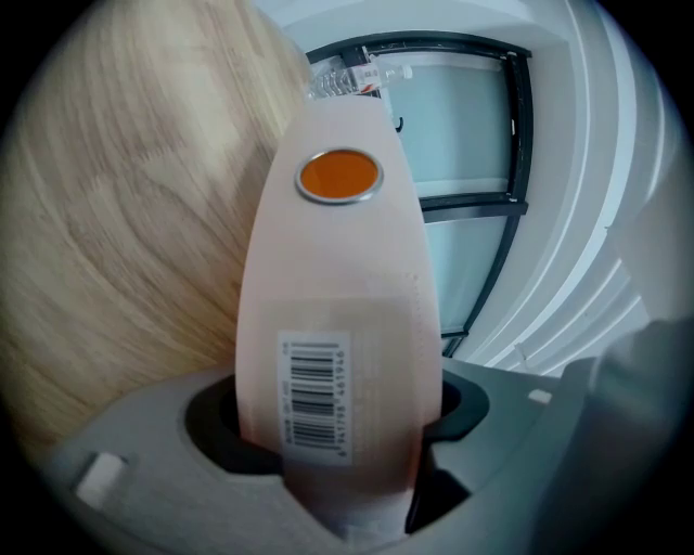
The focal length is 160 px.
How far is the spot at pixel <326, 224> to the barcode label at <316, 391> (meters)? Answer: 0.086
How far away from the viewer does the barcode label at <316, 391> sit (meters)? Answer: 0.063
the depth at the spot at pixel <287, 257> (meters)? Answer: 0.087
